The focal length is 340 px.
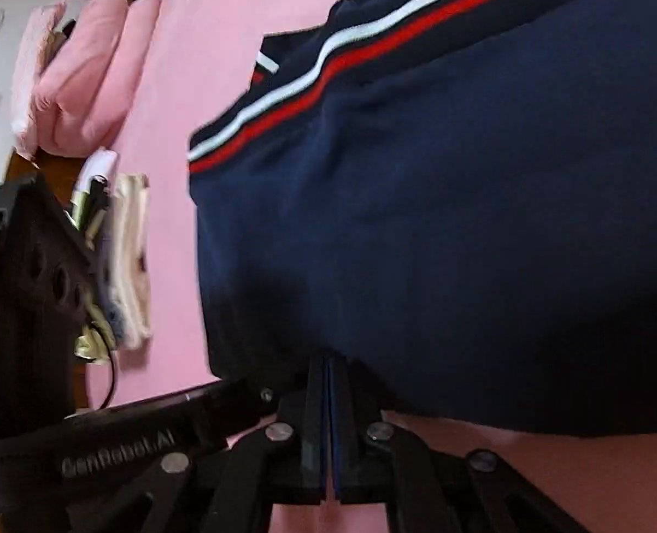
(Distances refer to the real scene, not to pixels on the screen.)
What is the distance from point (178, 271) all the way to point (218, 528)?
325mm

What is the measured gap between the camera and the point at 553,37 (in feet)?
0.225

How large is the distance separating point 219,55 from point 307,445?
1.172ft

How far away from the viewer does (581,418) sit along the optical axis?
0.074 meters

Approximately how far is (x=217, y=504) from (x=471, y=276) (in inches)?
3.70

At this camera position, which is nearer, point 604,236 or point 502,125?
point 604,236

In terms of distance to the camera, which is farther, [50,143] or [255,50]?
[50,143]

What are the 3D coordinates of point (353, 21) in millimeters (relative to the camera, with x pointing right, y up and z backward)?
(11, 108, -119)

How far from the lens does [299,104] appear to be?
15.2 centimetres

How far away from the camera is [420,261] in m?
0.115

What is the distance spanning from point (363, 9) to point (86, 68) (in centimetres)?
115.4

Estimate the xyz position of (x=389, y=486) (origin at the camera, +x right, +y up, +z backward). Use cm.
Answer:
(1.4, -4.9, -6.3)

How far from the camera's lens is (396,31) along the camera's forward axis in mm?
106

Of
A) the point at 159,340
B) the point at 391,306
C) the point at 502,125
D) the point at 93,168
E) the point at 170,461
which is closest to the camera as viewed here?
the point at 170,461

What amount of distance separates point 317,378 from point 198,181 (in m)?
0.175

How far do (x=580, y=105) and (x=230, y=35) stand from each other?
32.7 centimetres

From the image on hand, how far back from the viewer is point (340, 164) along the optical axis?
0.455 ft

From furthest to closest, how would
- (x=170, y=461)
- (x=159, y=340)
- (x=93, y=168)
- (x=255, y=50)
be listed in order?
(x=93, y=168) > (x=159, y=340) > (x=255, y=50) > (x=170, y=461)

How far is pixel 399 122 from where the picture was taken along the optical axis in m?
0.117

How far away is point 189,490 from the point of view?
0.057 m

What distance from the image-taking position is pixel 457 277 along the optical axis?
10.4 cm

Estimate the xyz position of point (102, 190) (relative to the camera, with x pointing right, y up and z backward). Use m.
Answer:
(-0.341, 0.118, -0.416)

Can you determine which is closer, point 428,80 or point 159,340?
point 428,80
